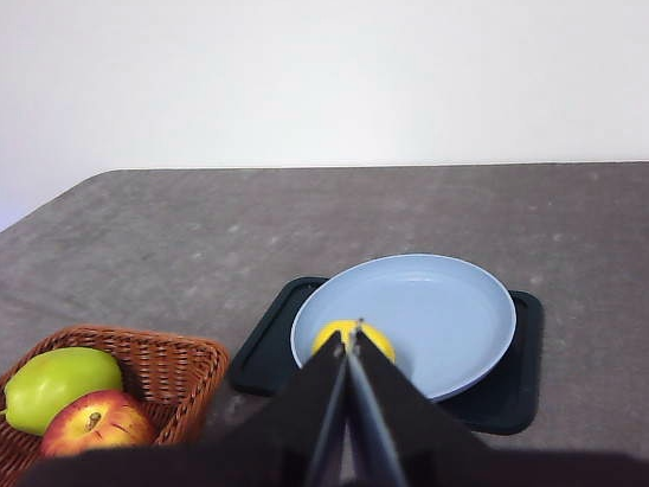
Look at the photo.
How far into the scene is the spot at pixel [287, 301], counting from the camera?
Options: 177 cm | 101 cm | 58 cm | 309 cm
58 cm
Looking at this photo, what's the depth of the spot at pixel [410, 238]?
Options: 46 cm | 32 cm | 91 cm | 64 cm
64 cm
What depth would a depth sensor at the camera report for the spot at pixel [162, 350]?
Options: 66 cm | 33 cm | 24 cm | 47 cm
47 cm
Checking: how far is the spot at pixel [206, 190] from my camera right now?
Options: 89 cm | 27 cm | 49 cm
89 cm
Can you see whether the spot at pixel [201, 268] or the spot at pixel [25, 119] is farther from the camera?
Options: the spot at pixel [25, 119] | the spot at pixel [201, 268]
the spot at pixel [25, 119]
